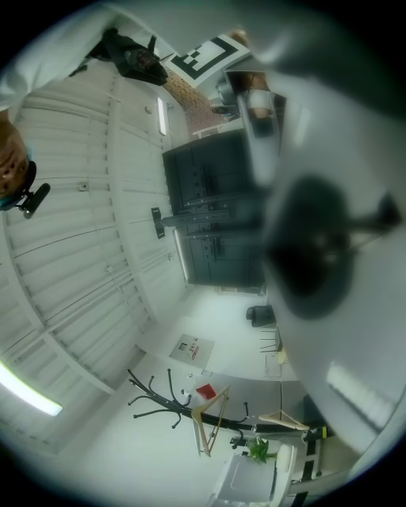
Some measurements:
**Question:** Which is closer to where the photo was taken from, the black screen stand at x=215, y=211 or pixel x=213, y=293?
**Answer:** the black screen stand at x=215, y=211

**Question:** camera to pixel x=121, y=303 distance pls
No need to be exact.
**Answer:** 1.6 metres

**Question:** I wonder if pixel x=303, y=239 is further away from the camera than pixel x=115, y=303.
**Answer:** no

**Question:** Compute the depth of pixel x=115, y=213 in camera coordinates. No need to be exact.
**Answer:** 1.5 metres

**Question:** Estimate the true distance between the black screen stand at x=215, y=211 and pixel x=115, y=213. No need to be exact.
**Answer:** 1.6 metres

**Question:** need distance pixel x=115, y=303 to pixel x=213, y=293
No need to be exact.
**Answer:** 2.2 metres

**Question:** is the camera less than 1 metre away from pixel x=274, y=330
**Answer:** no

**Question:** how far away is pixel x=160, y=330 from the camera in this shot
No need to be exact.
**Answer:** 1.9 metres

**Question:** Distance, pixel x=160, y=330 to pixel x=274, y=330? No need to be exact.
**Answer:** 2.0 metres

